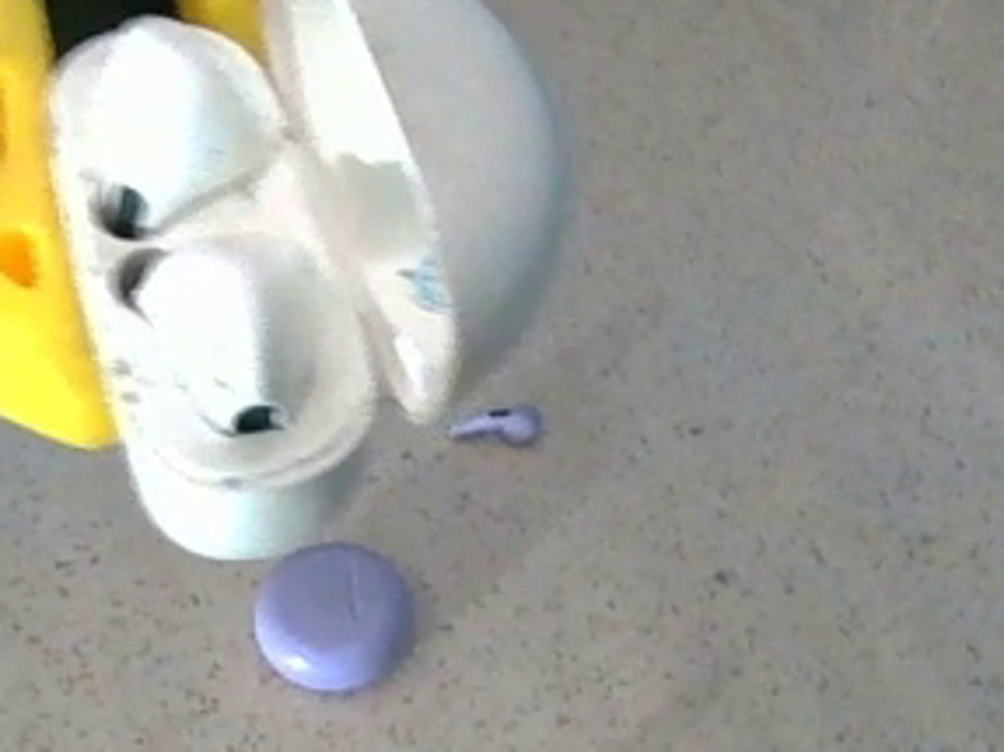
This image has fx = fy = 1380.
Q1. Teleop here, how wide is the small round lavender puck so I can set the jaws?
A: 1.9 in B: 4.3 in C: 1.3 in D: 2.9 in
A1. A

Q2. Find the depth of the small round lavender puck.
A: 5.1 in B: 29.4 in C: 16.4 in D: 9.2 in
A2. C

